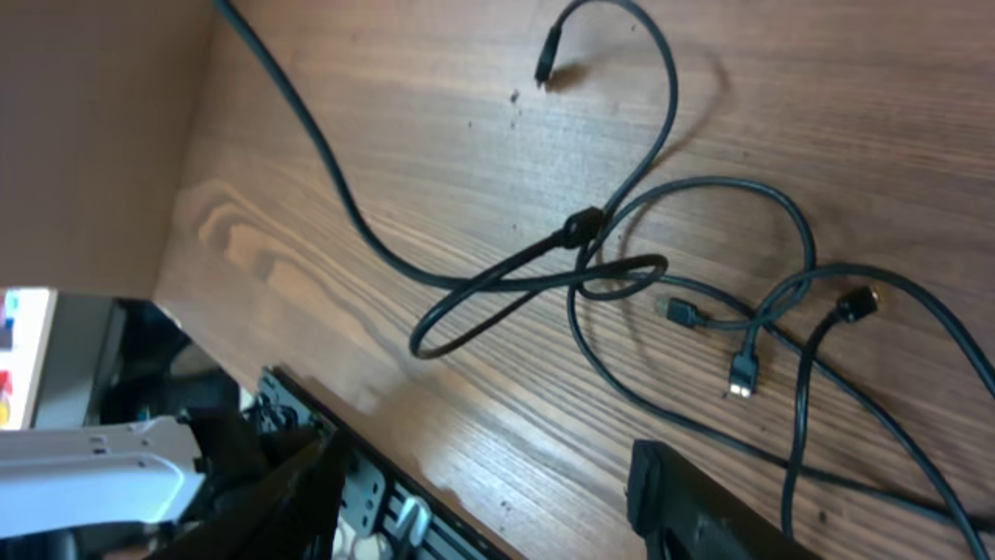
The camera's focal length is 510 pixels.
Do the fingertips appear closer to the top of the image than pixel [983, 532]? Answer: Yes.
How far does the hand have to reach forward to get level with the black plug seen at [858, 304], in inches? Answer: Something like 6.5 inches.
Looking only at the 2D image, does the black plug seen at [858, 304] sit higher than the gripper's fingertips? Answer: Yes.
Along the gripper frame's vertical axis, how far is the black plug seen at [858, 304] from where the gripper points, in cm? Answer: It's 5.1 centimeters down.
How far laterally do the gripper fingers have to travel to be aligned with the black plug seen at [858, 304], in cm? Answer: Best guess: 19.4 centimeters to the right.
